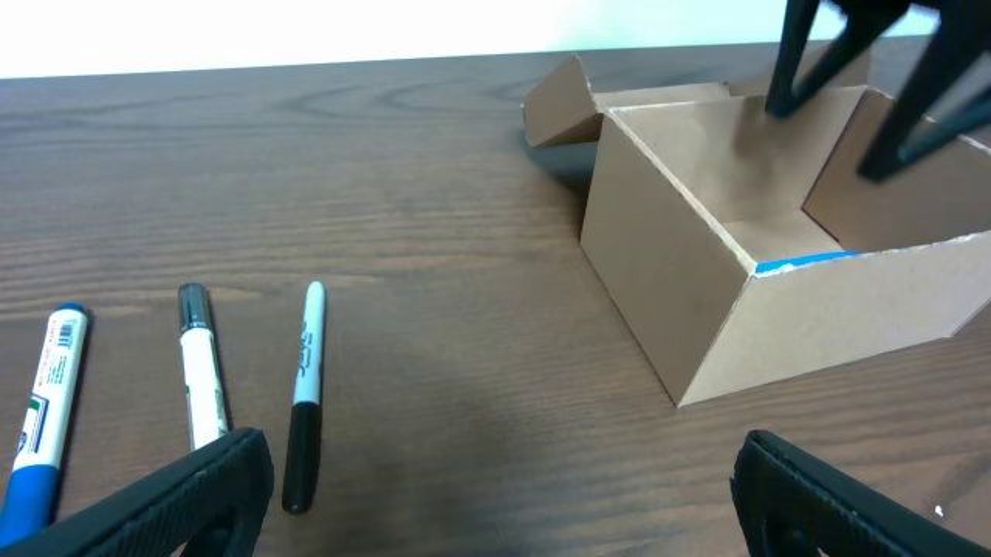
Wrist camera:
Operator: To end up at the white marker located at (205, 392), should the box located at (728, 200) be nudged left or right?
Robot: left
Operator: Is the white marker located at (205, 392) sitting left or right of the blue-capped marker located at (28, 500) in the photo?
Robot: right
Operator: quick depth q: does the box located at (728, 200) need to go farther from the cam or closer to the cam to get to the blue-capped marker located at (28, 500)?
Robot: closer
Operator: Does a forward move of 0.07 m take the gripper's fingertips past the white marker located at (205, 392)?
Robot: no
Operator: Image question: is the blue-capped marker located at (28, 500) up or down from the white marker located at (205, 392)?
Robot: down
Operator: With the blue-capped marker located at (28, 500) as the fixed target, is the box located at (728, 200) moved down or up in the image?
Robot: down
